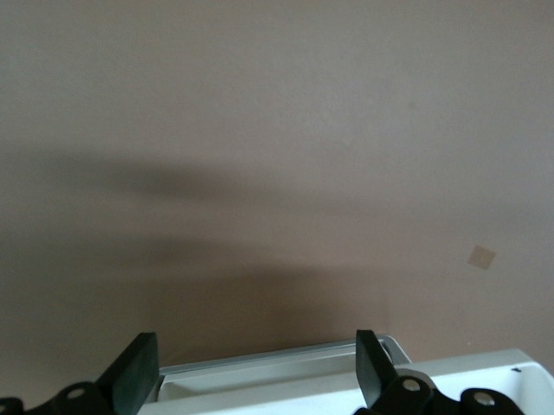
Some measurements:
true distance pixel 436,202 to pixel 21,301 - 0.460 m.
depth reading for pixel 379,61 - 0.334 m.
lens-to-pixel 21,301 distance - 0.350 m.
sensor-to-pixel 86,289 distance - 0.355 m.
